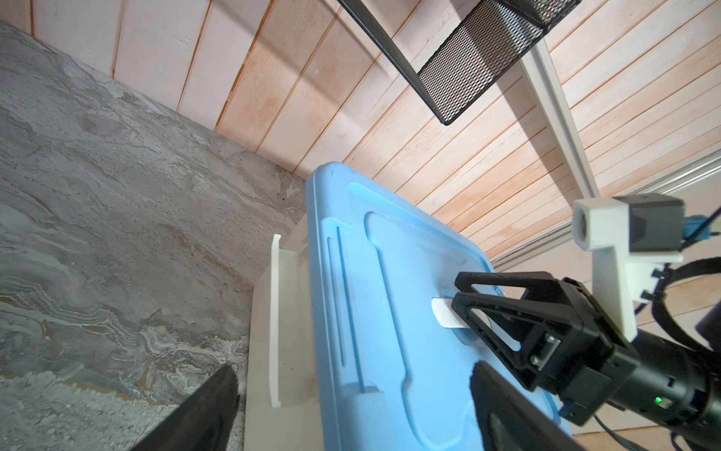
Prompt: How far must the jaws travel forward to reach the level of the blue lid (inches)?
Response: 4.4in.

Prompt: whats the distance to the marble from the gripper fingers
In inches, please.
Response: 11.4in.

Prompt: Is the blue lid on the gripper's line, within 0.86in?
Response: No.

